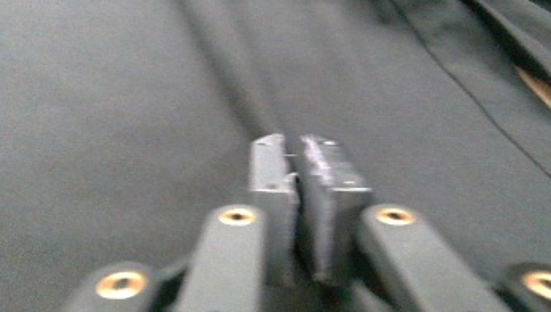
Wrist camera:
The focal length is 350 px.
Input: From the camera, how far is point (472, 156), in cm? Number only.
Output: 16.3
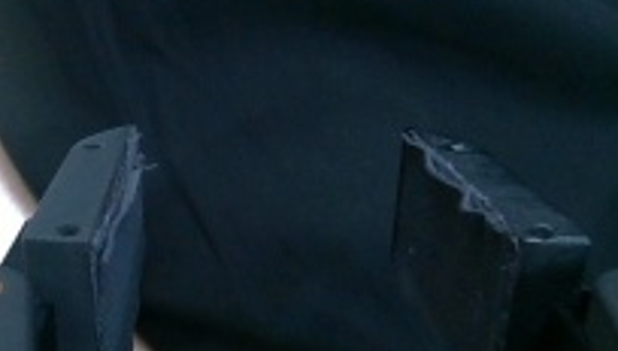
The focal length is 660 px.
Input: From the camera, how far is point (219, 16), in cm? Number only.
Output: 15.8
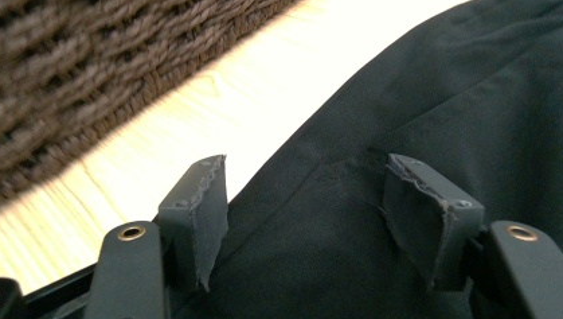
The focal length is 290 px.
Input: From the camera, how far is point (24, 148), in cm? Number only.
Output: 10.4
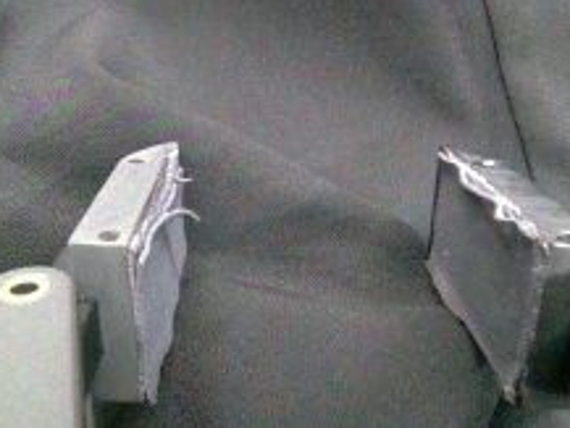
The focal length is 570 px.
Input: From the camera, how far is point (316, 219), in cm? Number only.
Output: 14.3
